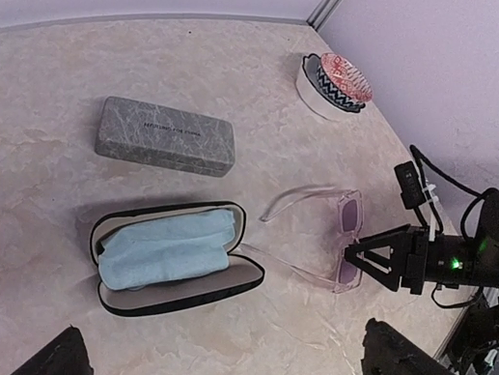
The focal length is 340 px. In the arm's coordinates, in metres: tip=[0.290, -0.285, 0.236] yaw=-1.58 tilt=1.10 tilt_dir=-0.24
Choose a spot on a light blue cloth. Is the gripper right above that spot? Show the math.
Light blue cloth: at (173, 247)
Spot straight below the gripper: (125, 365)
Error right in the picture ≈ 0.038 m
Error up in the picture ≈ 0.120 m
Picture right, in the arm's axes = (cos(yaw), sin(yaw)) = (cos(-1.58), sin(-1.58)) = (-0.009, -1.000)
Picture up, in the arm's axes = (-sin(yaw), cos(yaw)) = (1.000, -0.009)
Move = error right × picture right + error up × picture up = 0.038 × (-0.009, -1.000) + 0.120 × (1.000, -0.009) = (0.120, -0.039) m
Target = tip + move = (0.290, -0.285) + (0.120, -0.039) = (0.410, -0.324) m
Length of the move = √(0.120² + (-0.039)²) = 0.126 m
Lined up (within 0.02 m)? 0.126 ≥ 0.02, so no
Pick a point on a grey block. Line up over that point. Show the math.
Grey block: at (145, 133)
Spot straight below the gripper: (125, 365)
Error right in the picture ≈ -0.008 m (measured parallel to the ground, though from here the point appears right of the landing spot)
Error up in the picture ≈ 0.236 m
Picture right, in the arm's axes = (cos(yaw), sin(yaw)) = (cos(-1.58), sin(-1.58)) = (-0.009, -1.000)
Picture up, in the arm's axes = (-sin(yaw), cos(yaw)) = (1.000, -0.009)
Move = error right × picture right + error up × picture up = -0.008 × (-0.009, -1.000) + 0.236 × (1.000, -0.009) = (0.236, 0.006) m
Target = tip + move = (0.290, -0.285) + (0.236, 0.006) = (0.526, -0.279) m
Length of the move = √(0.236² + 0.006²) = 0.236 m
Lined up to begin with (within 0.02 m)? 0.236 ≥ 0.02, so no
